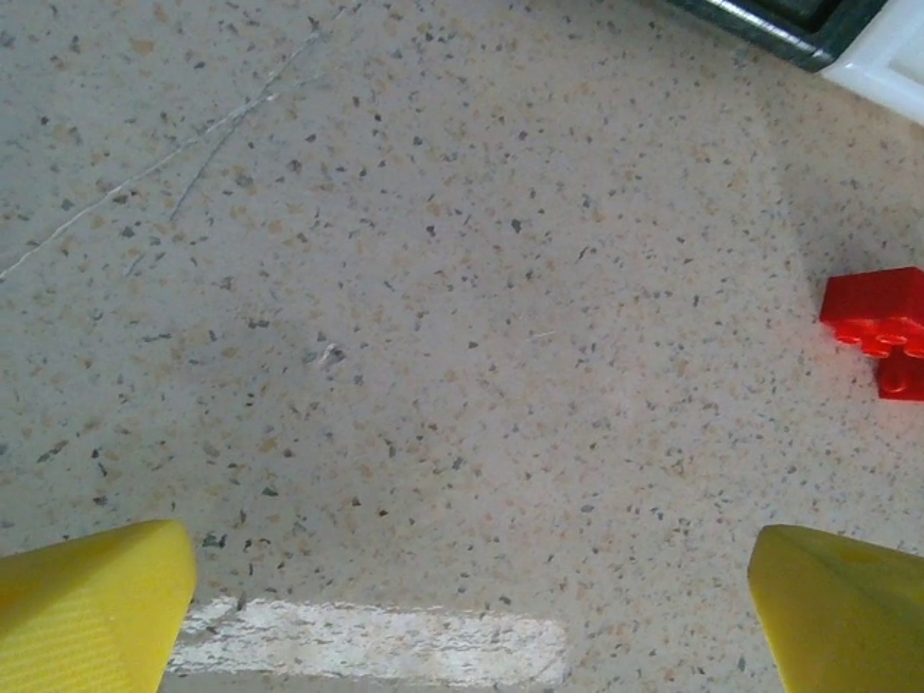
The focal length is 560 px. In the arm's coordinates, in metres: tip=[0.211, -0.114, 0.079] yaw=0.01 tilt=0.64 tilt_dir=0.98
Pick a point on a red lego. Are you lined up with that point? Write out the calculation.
Red lego: pixel (874, 309)
Going straight down, the gripper lands at: (375, 479)
Gap right in the image ≈ 0.175 m
Gap up in the image ≈ 0.052 m
Image right, in the arm's axes = (cos(yaw), sin(yaw)) = (cos(0.01), sin(0.01)) = (1.000, 0.010)
Image up, in the arm's axes = (-sin(yaw), cos(yaw)) = (-0.010, 1.000)
Move = gap right × image right + gap up × image up = 0.175 × (1.000, 0.010) + 0.052 × (-0.010, 1.000) = (0.174, 0.054) m
Goal = tip + move = (0.211, -0.114) + (0.174, 0.054) = (0.385, -0.060) m
Distance to move = √(0.174² + 0.054²) = 0.182 m
Lined up (within 0.02 m)? 0.182 ≥ 0.02, so no
